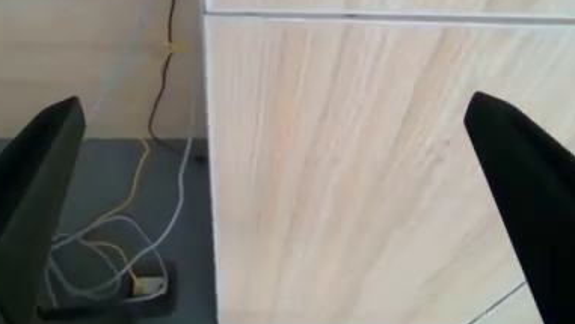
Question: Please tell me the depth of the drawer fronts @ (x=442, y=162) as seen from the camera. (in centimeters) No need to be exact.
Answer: 57 cm

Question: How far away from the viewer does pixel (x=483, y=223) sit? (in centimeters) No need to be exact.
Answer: 73 cm

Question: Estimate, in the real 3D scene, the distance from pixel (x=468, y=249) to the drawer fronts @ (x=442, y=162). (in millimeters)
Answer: 272 mm

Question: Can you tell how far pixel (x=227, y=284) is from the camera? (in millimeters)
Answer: 800 mm

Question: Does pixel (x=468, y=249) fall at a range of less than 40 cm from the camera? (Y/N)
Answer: N

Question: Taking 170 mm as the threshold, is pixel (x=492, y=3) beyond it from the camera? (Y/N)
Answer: Y

